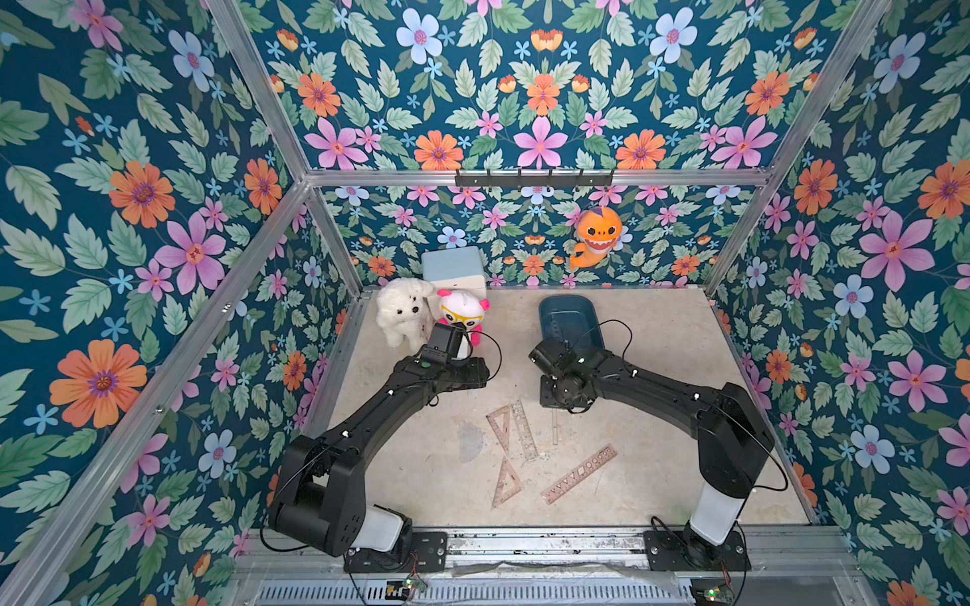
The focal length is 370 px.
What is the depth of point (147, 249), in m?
0.58
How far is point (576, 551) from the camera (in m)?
0.76
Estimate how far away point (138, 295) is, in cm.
56.2
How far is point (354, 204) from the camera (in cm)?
103.4
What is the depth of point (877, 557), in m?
0.70
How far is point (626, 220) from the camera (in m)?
1.08
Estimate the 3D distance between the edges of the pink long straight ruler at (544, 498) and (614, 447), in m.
0.20
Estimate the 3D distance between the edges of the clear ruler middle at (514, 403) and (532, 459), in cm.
14.6
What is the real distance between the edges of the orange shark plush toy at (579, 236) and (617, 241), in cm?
10.3
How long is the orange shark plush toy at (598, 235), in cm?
15.4
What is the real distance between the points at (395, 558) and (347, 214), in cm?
86.9
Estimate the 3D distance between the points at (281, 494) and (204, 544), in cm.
42.8
